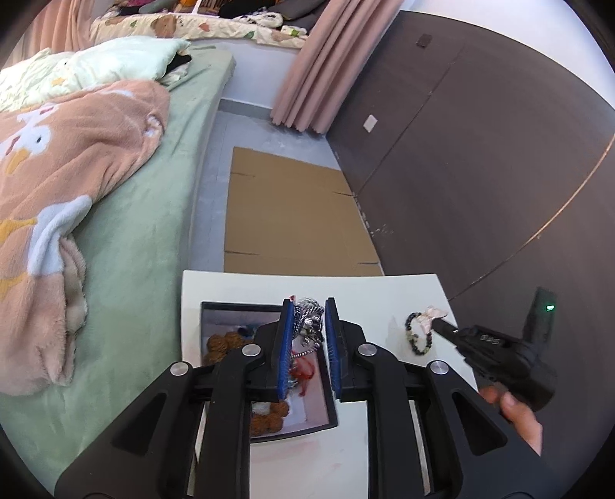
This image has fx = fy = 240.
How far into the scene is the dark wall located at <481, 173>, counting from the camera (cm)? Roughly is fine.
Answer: 64cm
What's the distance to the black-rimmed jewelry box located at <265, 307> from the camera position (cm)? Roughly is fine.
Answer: 20cm
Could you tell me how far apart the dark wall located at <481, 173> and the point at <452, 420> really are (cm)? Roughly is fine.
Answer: 88cm
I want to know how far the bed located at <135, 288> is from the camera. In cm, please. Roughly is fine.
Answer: 21cm
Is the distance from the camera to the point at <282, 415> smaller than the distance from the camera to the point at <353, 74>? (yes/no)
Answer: yes
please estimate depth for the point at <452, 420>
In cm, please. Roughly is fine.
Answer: 4cm
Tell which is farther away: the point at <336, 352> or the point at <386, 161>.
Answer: the point at <386, 161>
